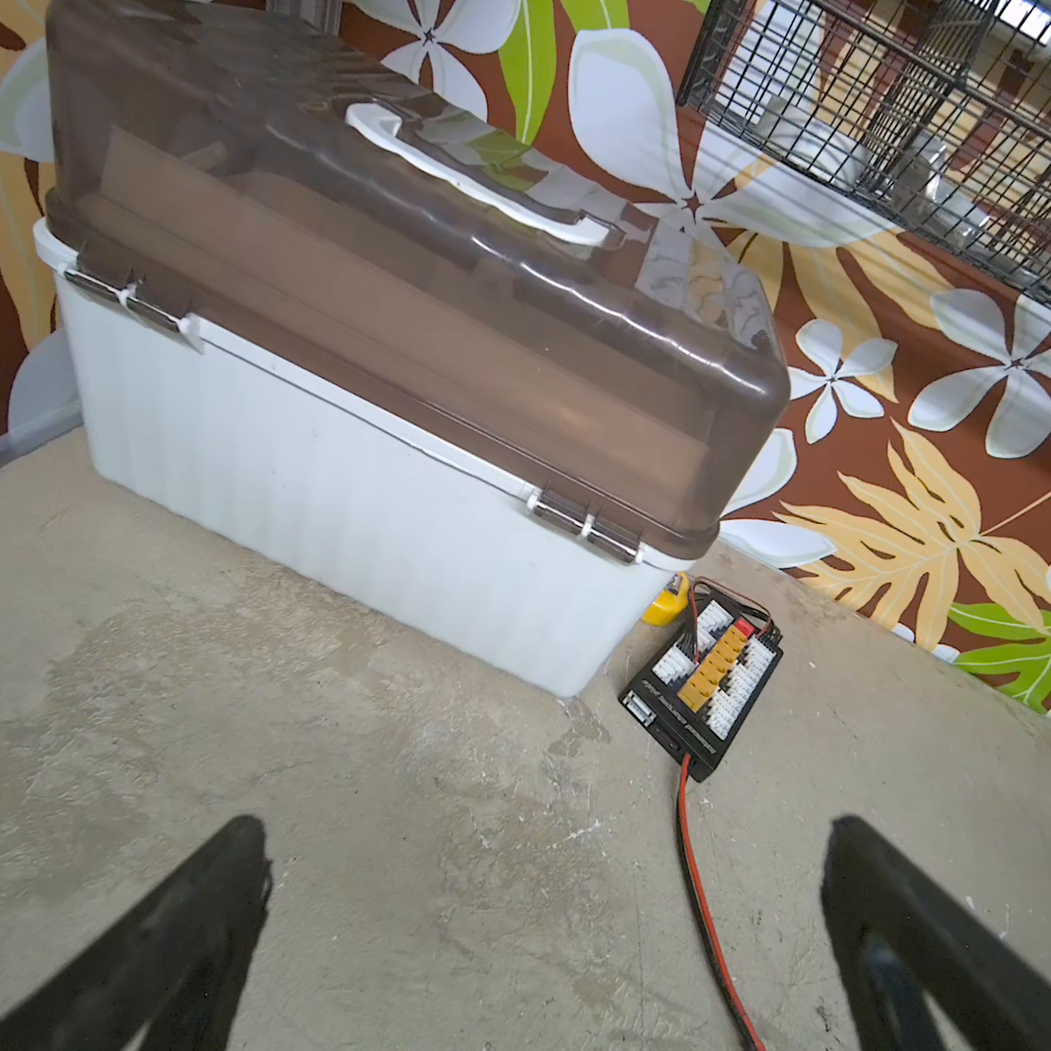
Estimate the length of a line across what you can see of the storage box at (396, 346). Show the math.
Real span ≈ 30.6 cm
Opposite edges: (58, 177), (721, 508)
Span in the image = sqrt((721 - 58)^2 + (508 - 177)^2) = 741 px
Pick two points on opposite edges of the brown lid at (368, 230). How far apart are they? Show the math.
Real span ≈ 30.4 cm
Opposite edges: (51, 72), (770, 430)
Span in the image = sqrt((770 - 51)^2 + (430 - 72)^2) = 803 px
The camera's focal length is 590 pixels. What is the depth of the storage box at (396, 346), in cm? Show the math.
Depth = focal length * real span / span in the image = 590 * 30.6 / 741 = 24.4 cm
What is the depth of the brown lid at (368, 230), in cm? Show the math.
Depth = focal length * real span / span in the image = 590 * 30.4 / 803 = 22.3 cm
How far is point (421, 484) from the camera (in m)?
0.276
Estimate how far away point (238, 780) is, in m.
0.262
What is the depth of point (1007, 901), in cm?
38.6
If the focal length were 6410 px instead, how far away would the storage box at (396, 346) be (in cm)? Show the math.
Depth = focal length * real span / span in the image = 6410 * 30.6 / 741 = 264.7 cm
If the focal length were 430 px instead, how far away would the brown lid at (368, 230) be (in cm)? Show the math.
Depth = focal length * real span / span in the image = 430 * 30.4 / 803 = 16.3 cm
